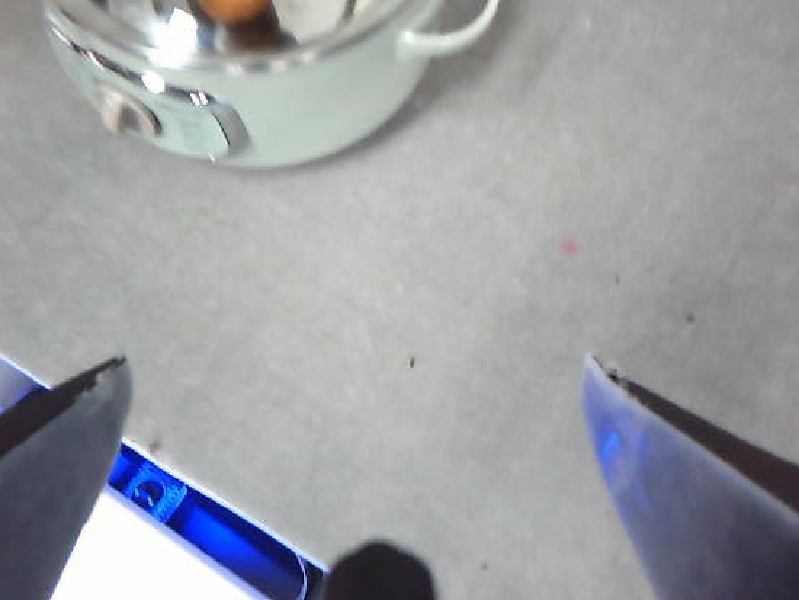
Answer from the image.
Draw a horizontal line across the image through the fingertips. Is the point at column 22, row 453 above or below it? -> Below
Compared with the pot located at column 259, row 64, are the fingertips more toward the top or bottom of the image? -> Bottom
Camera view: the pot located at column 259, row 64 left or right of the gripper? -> Left
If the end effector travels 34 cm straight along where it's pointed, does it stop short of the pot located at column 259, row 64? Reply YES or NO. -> NO
